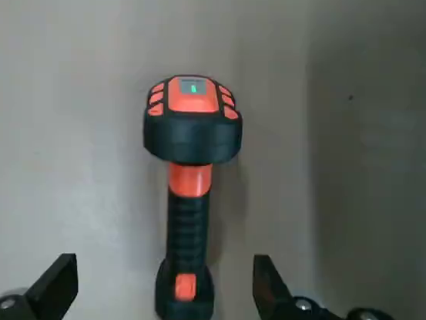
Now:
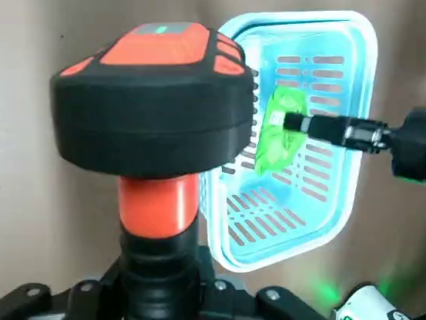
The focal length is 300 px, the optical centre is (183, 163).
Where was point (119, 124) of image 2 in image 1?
moved
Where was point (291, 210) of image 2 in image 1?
out of view
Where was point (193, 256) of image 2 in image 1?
on the gripper
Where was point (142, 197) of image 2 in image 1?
moved
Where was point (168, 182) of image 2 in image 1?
moved
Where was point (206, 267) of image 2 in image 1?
on the gripper
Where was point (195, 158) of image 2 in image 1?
moved
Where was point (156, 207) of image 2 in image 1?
moved
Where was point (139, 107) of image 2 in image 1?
moved
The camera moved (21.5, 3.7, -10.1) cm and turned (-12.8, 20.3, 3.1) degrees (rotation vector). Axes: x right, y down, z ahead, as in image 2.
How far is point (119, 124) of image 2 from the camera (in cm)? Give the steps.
Match in image 1: it moved, so can't triangulate
Depth by eye ≈ 7.8 cm
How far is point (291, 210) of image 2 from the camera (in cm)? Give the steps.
Match in image 1: out of view, so can't triangulate
Depth by eye ≈ 50.2 cm
